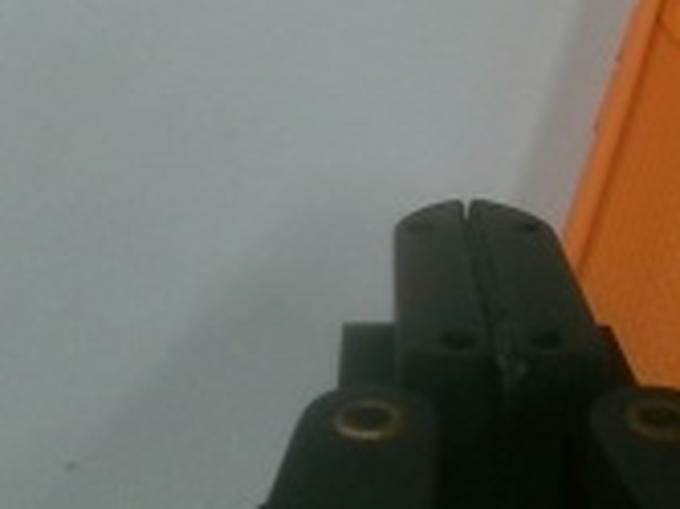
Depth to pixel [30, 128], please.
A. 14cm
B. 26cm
A
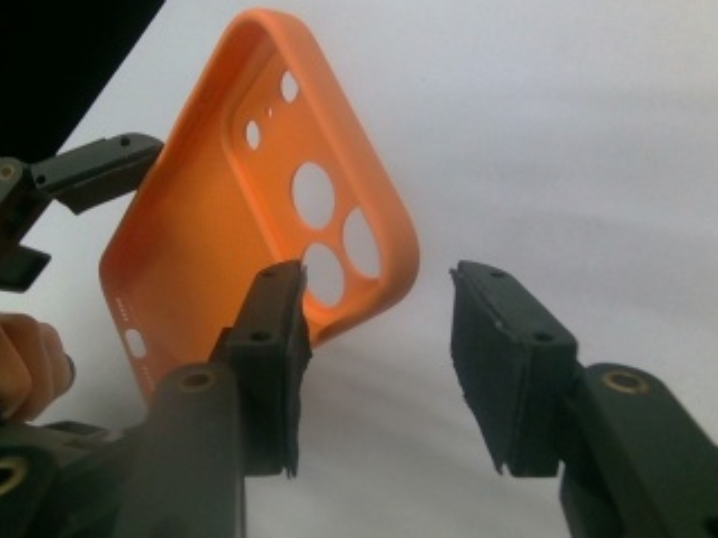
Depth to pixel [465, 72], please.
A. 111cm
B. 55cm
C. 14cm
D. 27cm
D
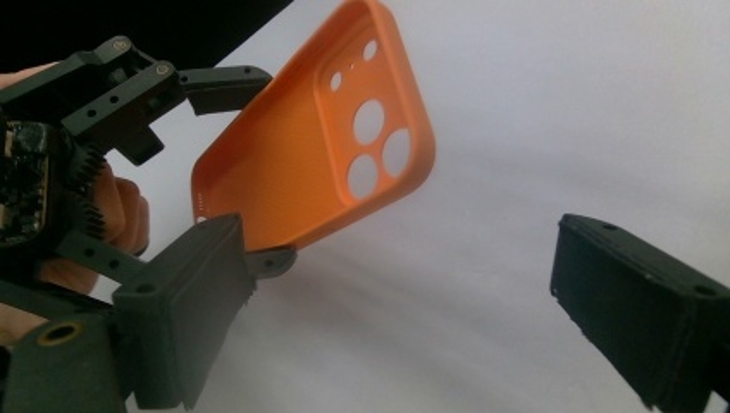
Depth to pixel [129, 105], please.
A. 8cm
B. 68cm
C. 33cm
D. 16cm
D
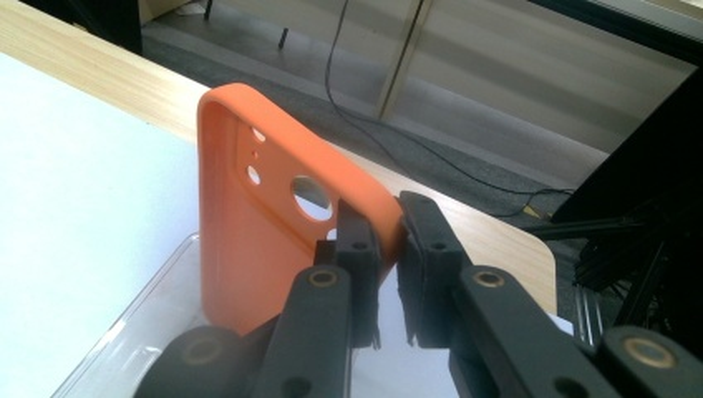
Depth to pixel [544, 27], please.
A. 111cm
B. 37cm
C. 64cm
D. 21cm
A
